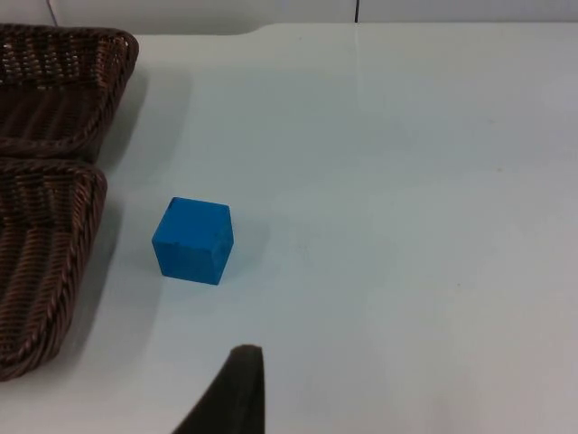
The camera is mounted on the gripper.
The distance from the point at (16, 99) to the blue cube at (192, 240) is 0.314 m.
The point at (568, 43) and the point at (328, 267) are 0.469 m apart.
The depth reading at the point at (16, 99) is 0.602 m.
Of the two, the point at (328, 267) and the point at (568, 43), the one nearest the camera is the point at (328, 267).
